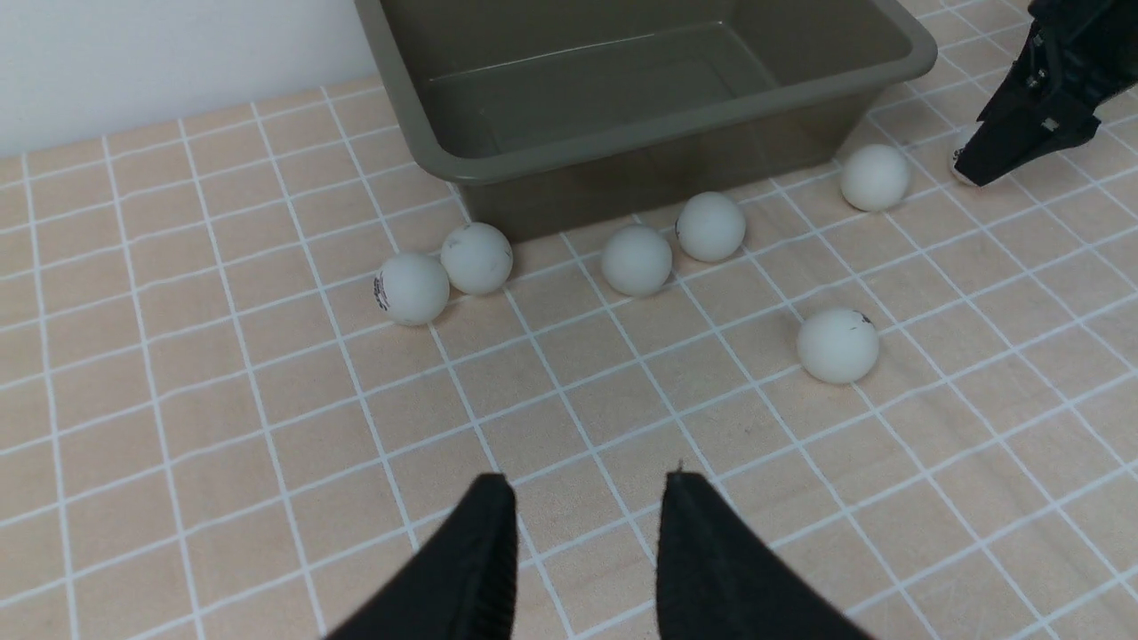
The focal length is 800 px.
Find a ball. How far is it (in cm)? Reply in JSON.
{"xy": [839, 348], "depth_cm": 40.1}
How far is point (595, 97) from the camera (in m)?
0.56
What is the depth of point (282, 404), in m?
0.41
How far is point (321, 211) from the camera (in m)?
0.49
